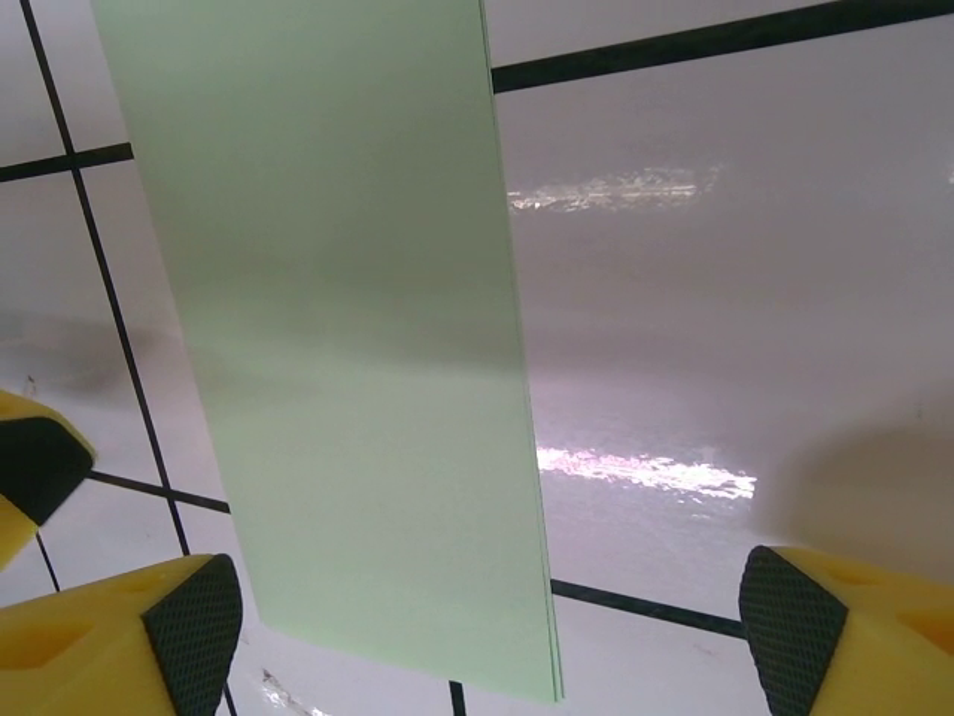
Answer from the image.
tool tip to the paper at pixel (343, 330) along axis (centimetres)	5
left or right from the fingertips to the paper	left
Gripper-view vertical move to the paper	up
